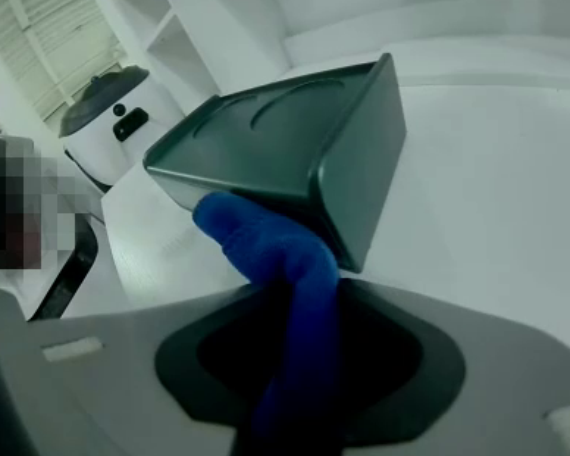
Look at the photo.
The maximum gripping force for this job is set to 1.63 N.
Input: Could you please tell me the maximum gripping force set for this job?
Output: 1.63 N
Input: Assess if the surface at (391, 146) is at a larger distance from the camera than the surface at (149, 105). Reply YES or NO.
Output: NO
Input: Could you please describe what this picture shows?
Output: A gripper with a blue-covered finger is next to a dark green, box-like object on a white surface, with a white appliance with a dark lid in the background.
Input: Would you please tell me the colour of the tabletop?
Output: The tabletop is white.
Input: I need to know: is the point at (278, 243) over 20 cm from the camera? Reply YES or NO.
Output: NO
